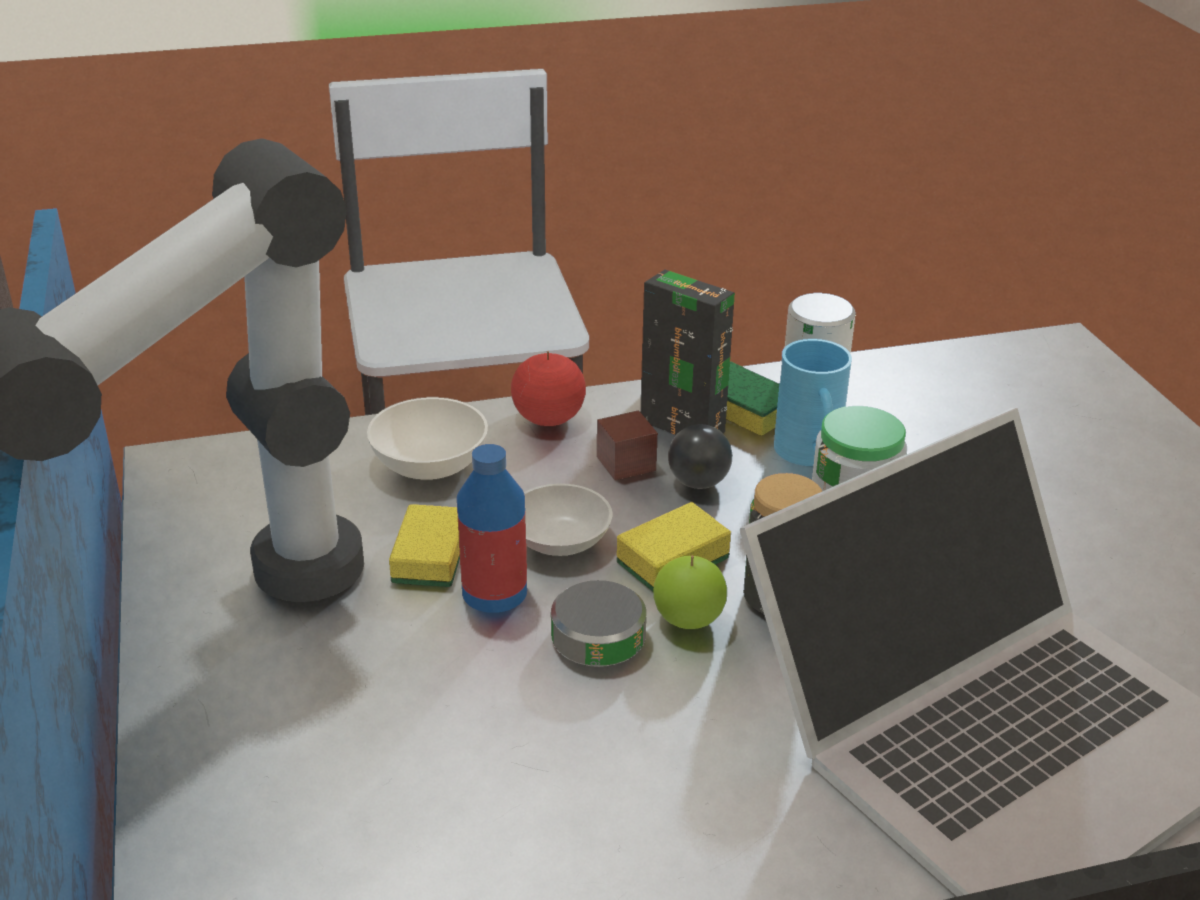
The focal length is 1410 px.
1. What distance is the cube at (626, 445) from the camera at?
Around 1.45 m
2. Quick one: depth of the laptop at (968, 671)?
Around 1.21 m
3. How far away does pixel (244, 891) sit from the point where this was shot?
Around 1.03 m
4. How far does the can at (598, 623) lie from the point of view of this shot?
Around 1.23 m
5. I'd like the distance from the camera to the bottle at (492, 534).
Around 1.24 m
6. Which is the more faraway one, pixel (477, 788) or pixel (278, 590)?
Pixel (278, 590)
